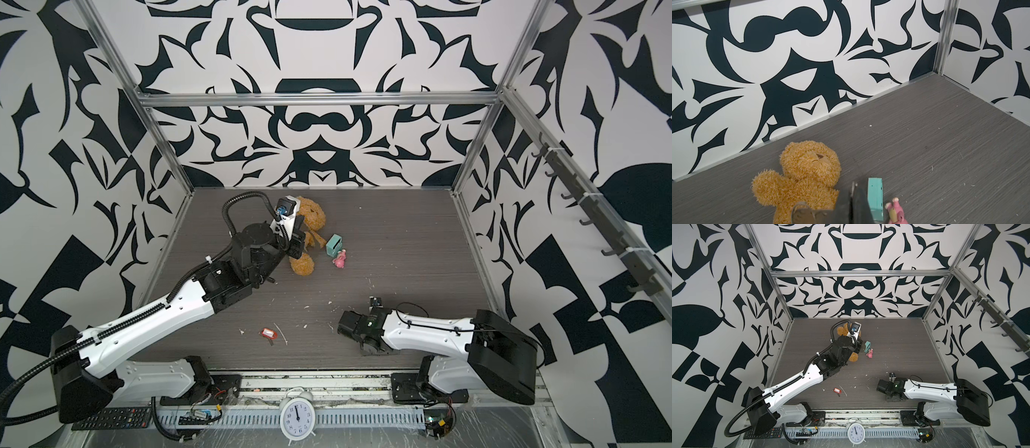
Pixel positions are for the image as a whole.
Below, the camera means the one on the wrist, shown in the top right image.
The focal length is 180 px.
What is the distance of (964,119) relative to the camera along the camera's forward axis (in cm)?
56.9

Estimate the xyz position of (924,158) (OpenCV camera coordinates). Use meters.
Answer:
(0.199, 0.115, 0.491)

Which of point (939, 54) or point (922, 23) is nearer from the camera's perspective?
point (922, 23)

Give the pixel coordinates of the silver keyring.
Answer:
[792, 221]

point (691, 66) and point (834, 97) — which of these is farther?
point (834, 97)

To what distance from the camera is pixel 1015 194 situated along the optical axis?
405 mm

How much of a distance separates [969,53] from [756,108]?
2.584 feet

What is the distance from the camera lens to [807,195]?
0.358 m

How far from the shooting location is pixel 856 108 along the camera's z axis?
0.664 meters

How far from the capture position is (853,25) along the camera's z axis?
0.547 meters

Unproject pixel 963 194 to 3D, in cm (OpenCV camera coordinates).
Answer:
(25.5, 17.3, 41.6)

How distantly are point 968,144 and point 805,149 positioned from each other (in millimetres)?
443

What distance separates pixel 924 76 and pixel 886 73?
0.196 meters

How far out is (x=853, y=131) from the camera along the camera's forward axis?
587mm

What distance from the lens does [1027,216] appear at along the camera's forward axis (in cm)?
37.5

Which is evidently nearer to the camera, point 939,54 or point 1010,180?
point 1010,180

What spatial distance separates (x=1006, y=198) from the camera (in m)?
0.402

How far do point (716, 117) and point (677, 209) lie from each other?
22.8 cm
